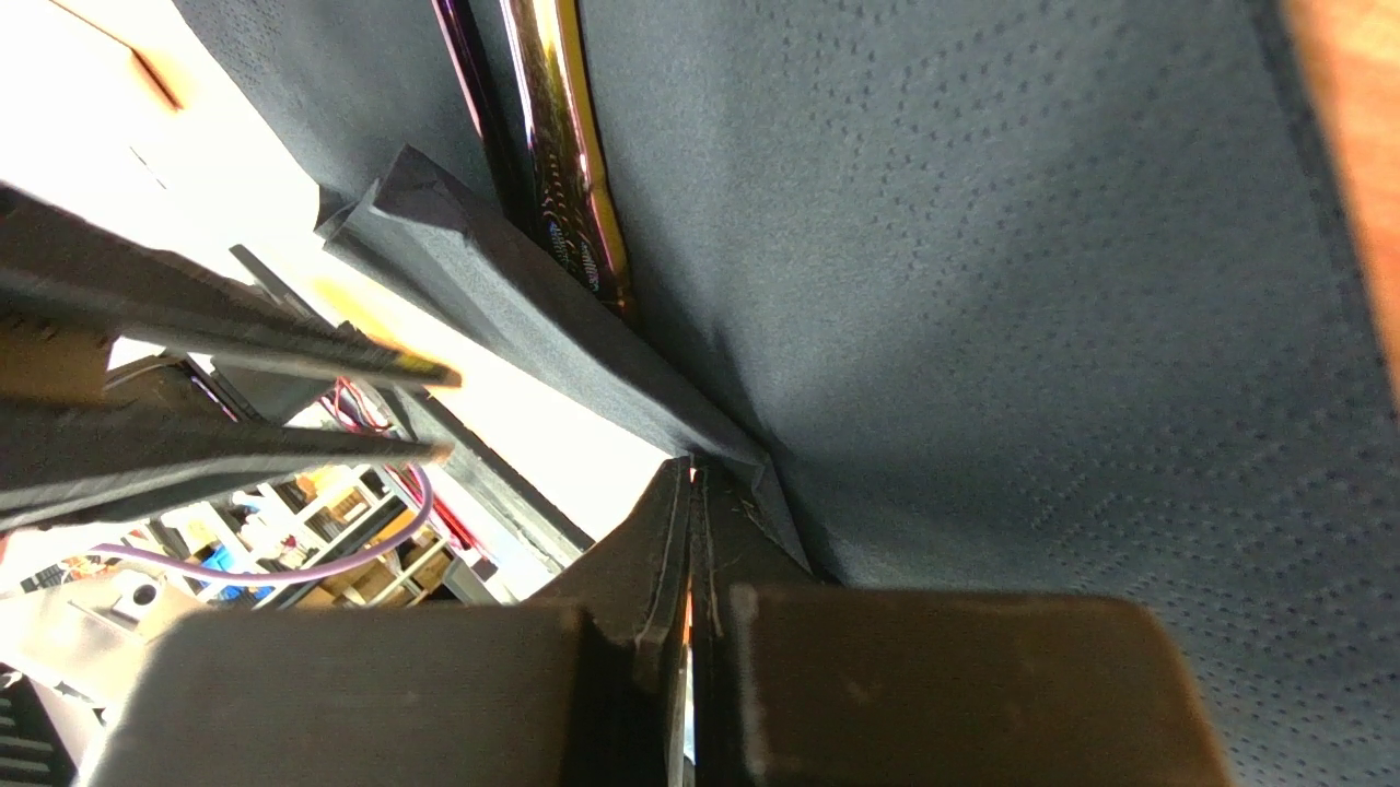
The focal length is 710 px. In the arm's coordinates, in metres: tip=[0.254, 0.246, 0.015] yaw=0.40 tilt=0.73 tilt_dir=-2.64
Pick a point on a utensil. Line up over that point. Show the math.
Utensil: at (559, 149)
Going straight down, the gripper lands at: (701, 458)
Gap right in the picture: about -0.021 m
Gap up in the picture: about 0.071 m
Picture right, in the arm's axes = (cos(yaw), sin(yaw)) = (cos(0.40), sin(0.40)) = (0.921, 0.389)
Picture up, in the arm's axes = (-sin(yaw), cos(yaw)) = (-0.389, 0.921)
Move = gap right * picture right + gap up * picture up = -0.021 * (0.921, 0.389) + 0.071 * (-0.389, 0.921) = (-0.047, 0.057) m
Goal = tip + move = (0.254, 0.246) + (-0.047, 0.057) = (0.207, 0.303) m
Length of the move = sqrt((-0.047)^2 + 0.057^2) = 0.074 m
Lined up to begin with (within 0.02 m)? 0.074 >= 0.02, so no
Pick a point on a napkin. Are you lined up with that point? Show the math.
Napkin: at (1019, 247)
Going straight down, the gripper lands at: (701, 458)
Gap right in the picture: about 0.041 m
Gap up in the picture: about 0.088 m
Picture right, in the arm's axes = (cos(yaw), sin(yaw)) = (cos(0.40), sin(0.40)) = (0.921, 0.389)
Picture up, in the arm's axes = (-sin(yaw), cos(yaw)) = (-0.389, 0.921)
Move = gap right * picture right + gap up * picture up = 0.041 * (0.921, 0.389) + 0.088 * (-0.389, 0.921) = (0.004, 0.097) m
Goal = tip + move = (0.254, 0.246) + (0.004, 0.097) = (0.258, 0.343) m
Length of the move = sqrt(0.004^2 + 0.097^2) = 0.097 m
Lined up (within 0.02 m)? 0.097 >= 0.02, so no
